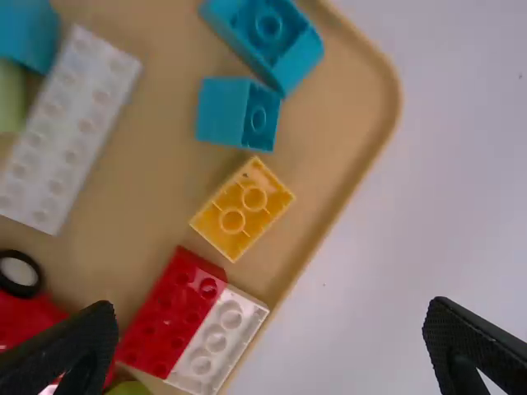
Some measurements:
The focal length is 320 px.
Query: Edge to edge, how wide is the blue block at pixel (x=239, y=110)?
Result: 4.1 centimetres
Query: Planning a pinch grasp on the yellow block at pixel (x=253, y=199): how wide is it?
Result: 3.3 centimetres
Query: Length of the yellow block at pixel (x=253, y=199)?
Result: 4.8 centimetres
